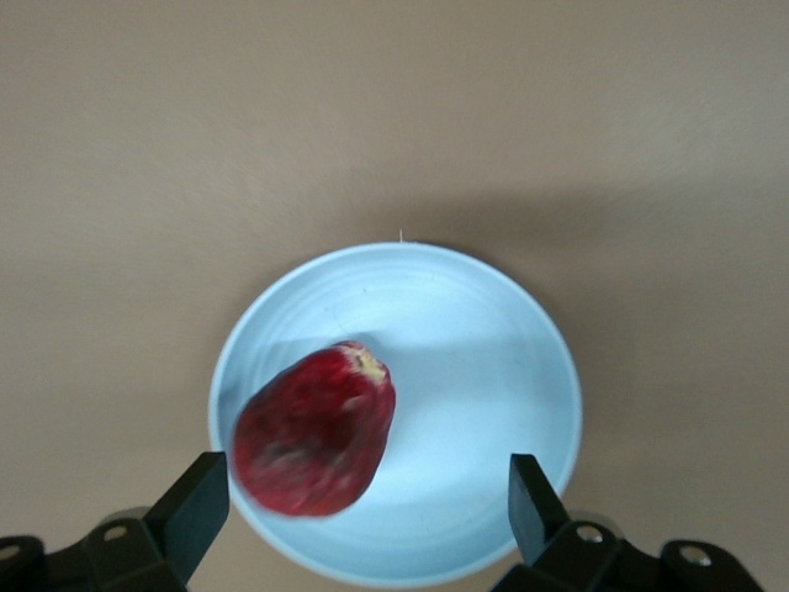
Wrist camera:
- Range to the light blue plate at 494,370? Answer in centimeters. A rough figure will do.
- Roughly 27cm from the viewpoint.
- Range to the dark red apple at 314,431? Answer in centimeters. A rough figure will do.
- 20cm from the camera.
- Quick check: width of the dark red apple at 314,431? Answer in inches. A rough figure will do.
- I'd say 3in.
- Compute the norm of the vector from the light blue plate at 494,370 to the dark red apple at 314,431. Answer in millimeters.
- About 113mm.
